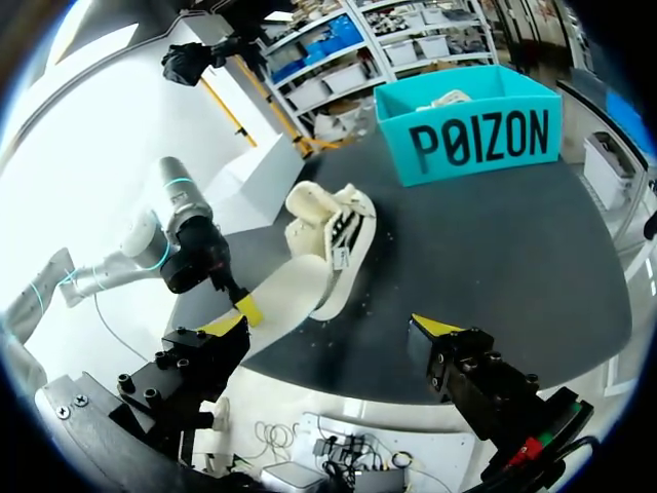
Of pixel (417, 334) and pixel (256, 114), the more remote from the camera is pixel (256, 114).
Of pixel (248, 104) and the shoe near (331, 231), the more remote from the camera is pixel (248, 104).
Of pixel (422, 148) and pixel (338, 70), the more remote from the camera is pixel (338, 70).
Of pixel (205, 406) and pixel (402, 219), the more remote from the camera is pixel (205, 406).
The actual distance between the shoe near (331, 231) and pixel (338, 70) is close to 220.4 centimetres.
